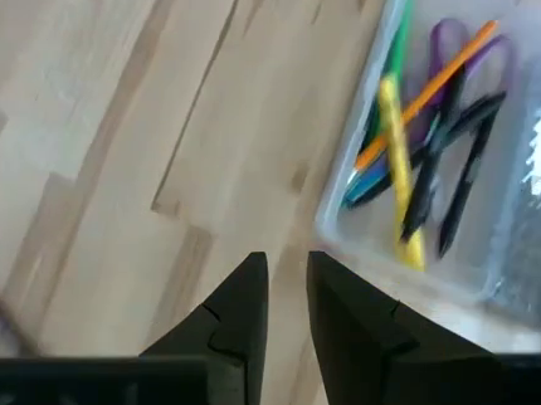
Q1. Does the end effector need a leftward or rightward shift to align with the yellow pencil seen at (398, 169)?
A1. right

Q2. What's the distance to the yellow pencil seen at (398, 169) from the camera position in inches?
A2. 10.6 in

